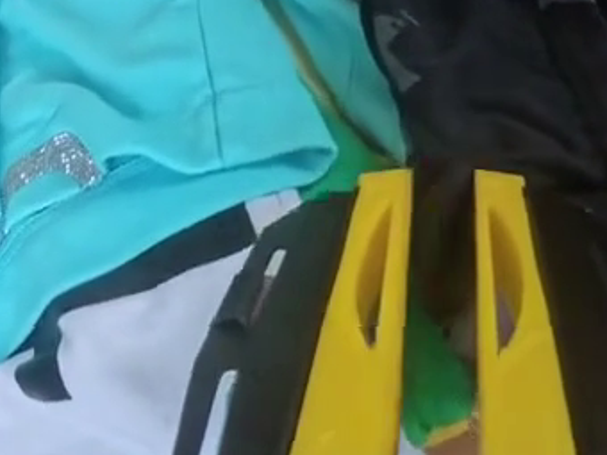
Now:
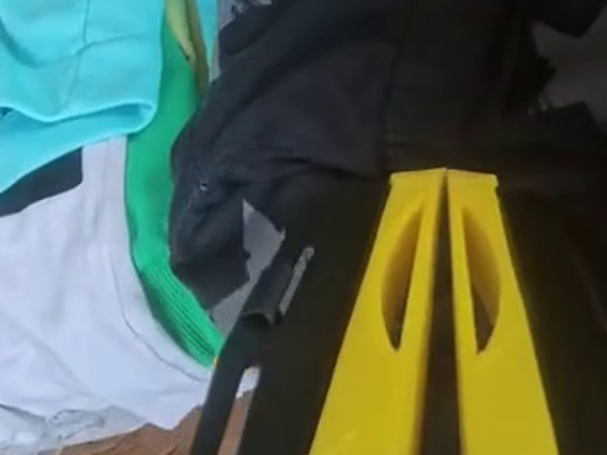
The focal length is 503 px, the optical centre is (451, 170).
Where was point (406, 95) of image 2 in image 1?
[580, 130]
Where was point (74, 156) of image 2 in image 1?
[233, 214]
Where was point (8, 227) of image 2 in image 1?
[134, 310]
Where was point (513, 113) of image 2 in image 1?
out of view
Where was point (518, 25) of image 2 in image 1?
out of view
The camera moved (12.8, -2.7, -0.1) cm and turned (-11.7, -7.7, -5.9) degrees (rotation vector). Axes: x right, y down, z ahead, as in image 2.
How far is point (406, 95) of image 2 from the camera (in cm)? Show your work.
Match in image 1: (580, 130)
Lens distortion: small
Without the rotation = (580, 130) rotated by (11.7, 7.7, 5.9) degrees = (671, 38)
Parallax in x = 671 - 406 = 265 px
Pixels from centre = 671 - 451 = 220 px
Depth = (focal length * move right - pixels from centre * move ahead) / parallax = (503 * 12.8 - 220 * (-0.1)) / 265 = (6438.4 - (-22)) / 265 = 6460.4 / 265 = 24.4 cm
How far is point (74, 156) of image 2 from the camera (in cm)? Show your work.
Match in image 1: (233, 214)
Lens distortion: too large to triangulate
Depth by eye ≈ 21.2 cm
